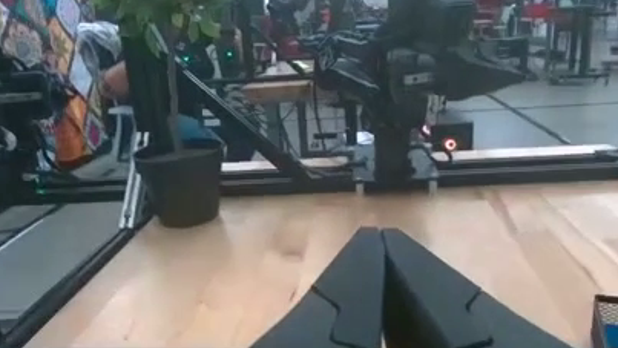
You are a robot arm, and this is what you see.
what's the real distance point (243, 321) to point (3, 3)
3550 mm
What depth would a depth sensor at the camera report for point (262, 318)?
453 mm
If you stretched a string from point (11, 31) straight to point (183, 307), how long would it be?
3480 mm
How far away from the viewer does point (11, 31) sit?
3276 mm
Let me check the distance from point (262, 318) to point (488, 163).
477 mm
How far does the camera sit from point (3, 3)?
3219 mm
